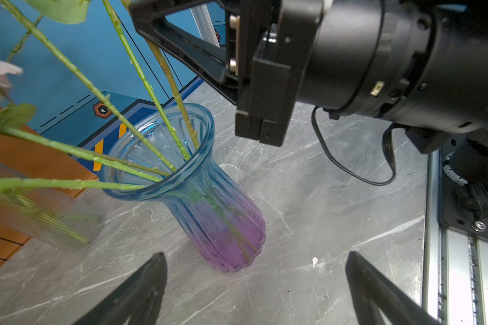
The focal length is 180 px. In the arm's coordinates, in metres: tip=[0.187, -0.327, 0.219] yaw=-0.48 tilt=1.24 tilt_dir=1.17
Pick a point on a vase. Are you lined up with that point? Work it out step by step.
Vase: pixel (216, 195)
Where the gripper would land if lowered vertically: (289, 314)
Offset right in the image ≈ -0.052 m
Offset up in the image ≈ 0.079 m
Image right, in the arm's axes = (cos(yaw), sin(yaw)) = (cos(-0.48), sin(-0.48)) = (0.887, -0.462)
Image up, in the arm's axes = (-sin(yaw), cos(yaw)) = (0.462, 0.887)
Move = offset right × image right + offset up × image up = -0.052 × (0.887, -0.462) + 0.079 × (0.462, 0.887) = (-0.010, 0.094) m
Goal = tip + move = (0.187, -0.327) + (-0.010, 0.094) = (0.177, -0.233) m
Distance to move = √((-0.010)² + 0.094²) = 0.095 m
Lined up (within 0.02 m)? 0.095 ≥ 0.02, so no
